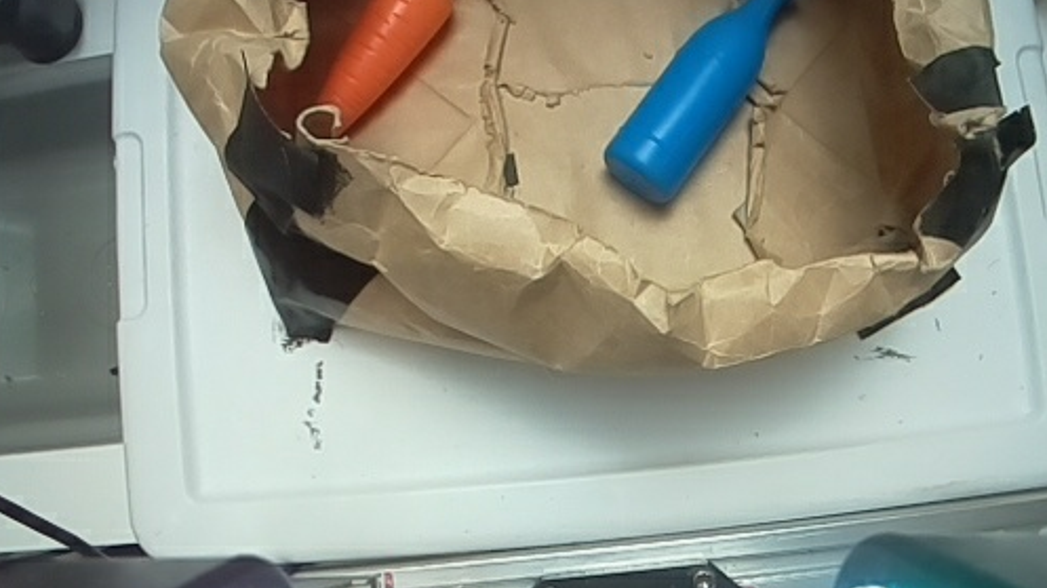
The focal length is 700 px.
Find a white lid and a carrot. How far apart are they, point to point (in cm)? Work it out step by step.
White lid: at (601, 439), depth ≈ 28.9 cm
Carrot: at (386, 36), depth ≈ 28.0 cm
Difference in the image plane ≈ 18.7 cm
Depth difference = 28.9 - 28.0 = 0.9 cm
Straight-line distance = √(difference in the image plane² + depth difference²) = √(18.7² + 0.9²) = 18.7 cm
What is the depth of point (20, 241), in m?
0.308
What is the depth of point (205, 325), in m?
0.297
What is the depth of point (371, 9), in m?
0.280
